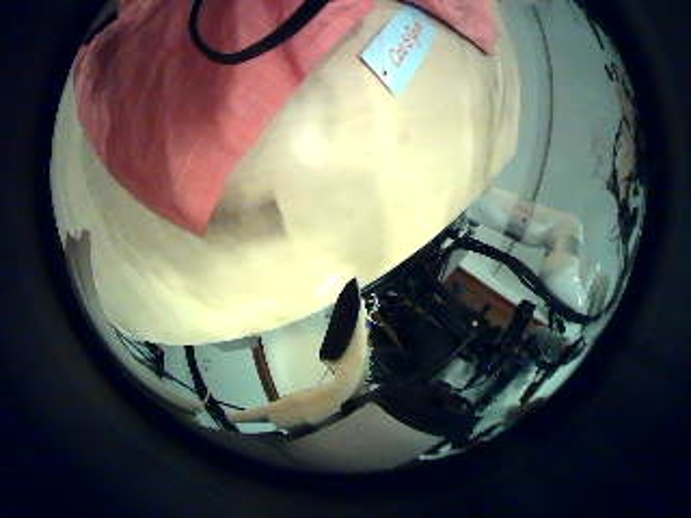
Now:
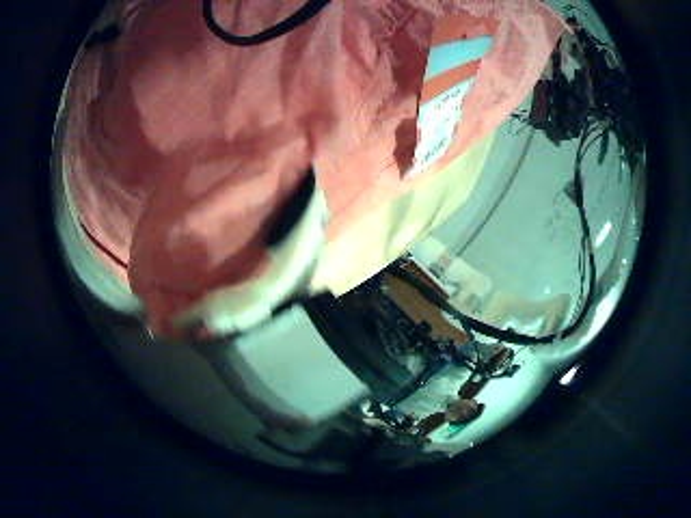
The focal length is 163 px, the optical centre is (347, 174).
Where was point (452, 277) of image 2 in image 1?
[538, 229]
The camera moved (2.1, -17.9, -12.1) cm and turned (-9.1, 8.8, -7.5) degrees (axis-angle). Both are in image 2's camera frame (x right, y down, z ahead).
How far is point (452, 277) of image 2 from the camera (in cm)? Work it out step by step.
Match in image 1: (538, 229)
Lens distortion: too large to triangulate
Depth ≈ 36.9 cm
